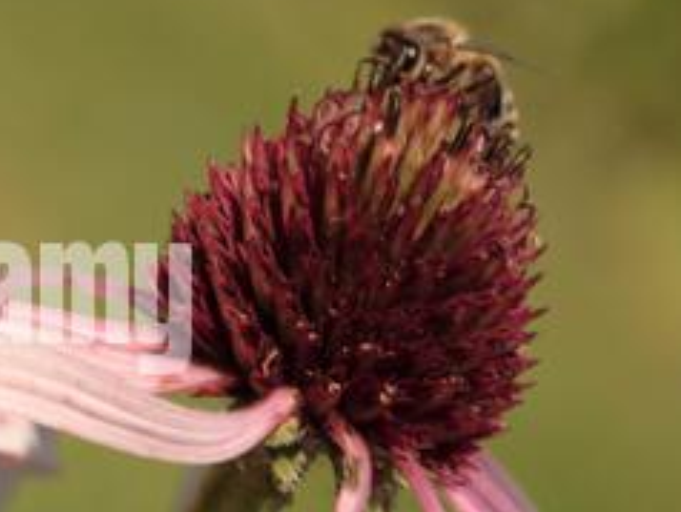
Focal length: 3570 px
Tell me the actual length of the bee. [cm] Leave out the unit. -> 1.3
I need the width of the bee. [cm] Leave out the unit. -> 0.5
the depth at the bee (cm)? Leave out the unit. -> 28.4
